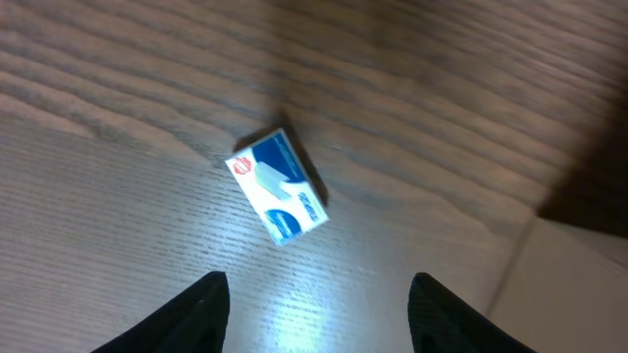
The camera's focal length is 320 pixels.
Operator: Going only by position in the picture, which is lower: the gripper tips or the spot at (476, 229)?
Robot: the gripper tips
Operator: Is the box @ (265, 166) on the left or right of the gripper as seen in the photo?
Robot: left
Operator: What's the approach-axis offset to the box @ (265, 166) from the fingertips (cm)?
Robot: ~7.0 cm
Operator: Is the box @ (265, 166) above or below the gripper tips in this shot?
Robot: above
